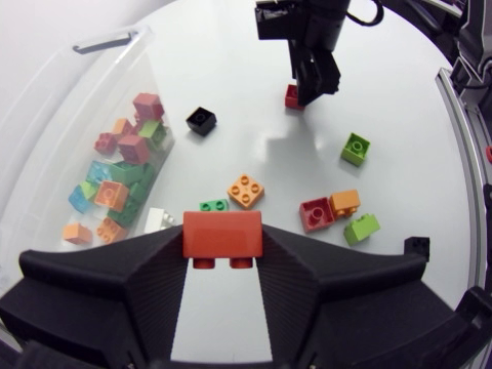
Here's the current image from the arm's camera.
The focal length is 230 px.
With x increasing rightward in the image, would sorting the list [the orange brick @ (x=246, y=190), the green brick @ (x=356, y=148)] by descending x leave it unchanged?
a: no
b: yes
a
A mislabeled point sits on the green brick @ (x=356, y=148) although it was supposed to mark the orange brick @ (x=246, y=190). Is the mistake an offset to the right or left?
a: right
b: left
a
